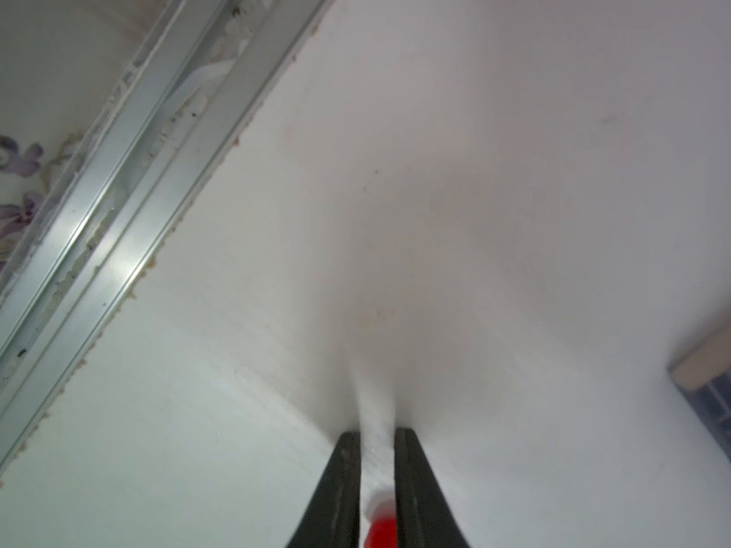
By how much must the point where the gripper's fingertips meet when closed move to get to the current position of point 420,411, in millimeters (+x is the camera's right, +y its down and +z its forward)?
(11, -11, -5)

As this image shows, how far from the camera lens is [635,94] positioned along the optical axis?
6.8cm

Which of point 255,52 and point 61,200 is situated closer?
point 255,52

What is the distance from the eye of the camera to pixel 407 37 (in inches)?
2.75

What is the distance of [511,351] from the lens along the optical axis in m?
0.085

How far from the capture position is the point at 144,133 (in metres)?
0.091

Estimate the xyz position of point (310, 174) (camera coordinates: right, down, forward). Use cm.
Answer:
(-1.4, -2.4, 7.8)

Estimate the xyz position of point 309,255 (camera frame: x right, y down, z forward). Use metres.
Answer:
(-0.015, -0.005, 0.082)

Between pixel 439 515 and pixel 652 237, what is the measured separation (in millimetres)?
81

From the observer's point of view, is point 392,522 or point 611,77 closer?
point 611,77

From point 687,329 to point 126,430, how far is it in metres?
0.167

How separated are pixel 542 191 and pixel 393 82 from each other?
0.044 m

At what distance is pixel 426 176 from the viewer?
0.076 m

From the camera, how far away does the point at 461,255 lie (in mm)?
79

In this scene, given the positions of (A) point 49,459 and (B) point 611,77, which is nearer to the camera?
(B) point 611,77

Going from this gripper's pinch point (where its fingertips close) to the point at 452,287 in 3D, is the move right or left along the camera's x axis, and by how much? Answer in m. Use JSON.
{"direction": "right", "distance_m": 0.018}

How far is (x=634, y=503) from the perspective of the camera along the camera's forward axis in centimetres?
9.3

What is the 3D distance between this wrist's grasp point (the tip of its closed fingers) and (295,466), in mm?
28

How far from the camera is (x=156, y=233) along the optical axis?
0.286 feet

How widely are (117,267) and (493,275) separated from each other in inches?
4.10

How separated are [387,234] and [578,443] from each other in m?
0.083

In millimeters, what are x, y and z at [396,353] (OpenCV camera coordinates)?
(9, 21, 87)

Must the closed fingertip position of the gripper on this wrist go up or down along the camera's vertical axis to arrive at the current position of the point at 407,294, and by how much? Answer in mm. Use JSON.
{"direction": "up", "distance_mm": 44}

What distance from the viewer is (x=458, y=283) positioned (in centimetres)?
8.1

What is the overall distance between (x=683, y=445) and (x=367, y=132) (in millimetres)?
126
